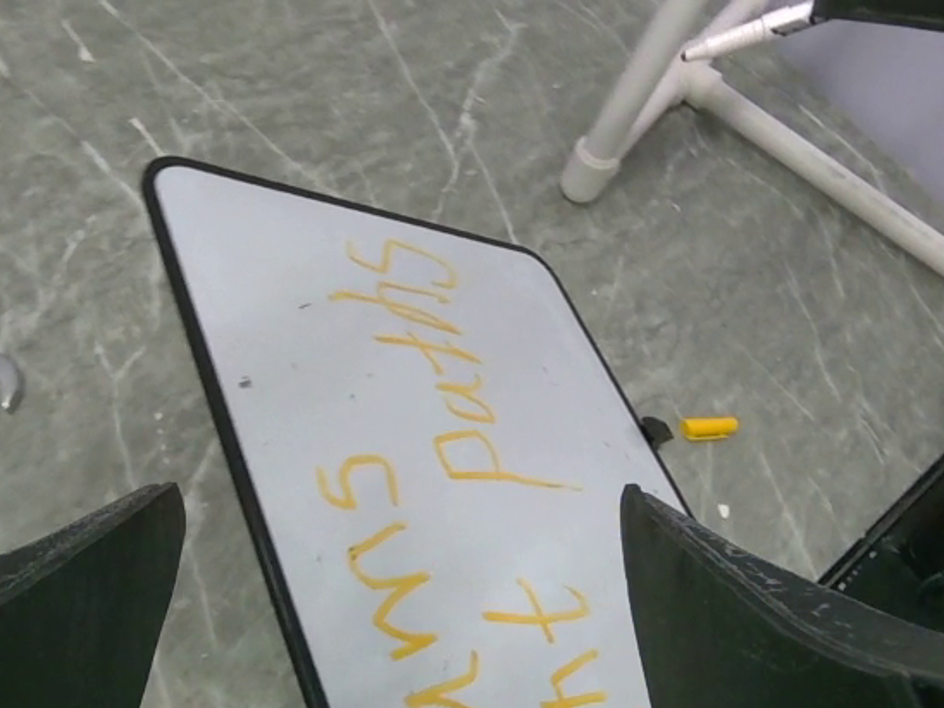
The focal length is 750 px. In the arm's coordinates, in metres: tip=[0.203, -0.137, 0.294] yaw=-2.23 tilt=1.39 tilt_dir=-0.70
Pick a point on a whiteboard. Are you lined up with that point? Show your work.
Whiteboard: at (424, 421)
Going straight down, the gripper lands at: (340, 630)
Gap right in the picture: about 0.037 m
Gap up in the picture: about 0.106 m
Picture right, in the arm's axes = (cos(yaw), sin(yaw)) = (cos(-2.23), sin(-2.23)) = (-0.612, -0.790)
Picture up, in the arm's axes = (-sin(yaw), cos(yaw)) = (0.790, -0.612)
Move = gap right * picture right + gap up * picture up = 0.037 * (-0.612, -0.790) + 0.106 * (0.790, -0.612) = (0.061, -0.094) m
New position = tip + move = (0.203, -0.137) + (0.061, -0.094) = (0.264, -0.231) m
Distance to move = sqrt(0.061^2 + (-0.094)^2) = 0.112 m
Lined up (within 0.02 m)? 0.112 >= 0.02, so no
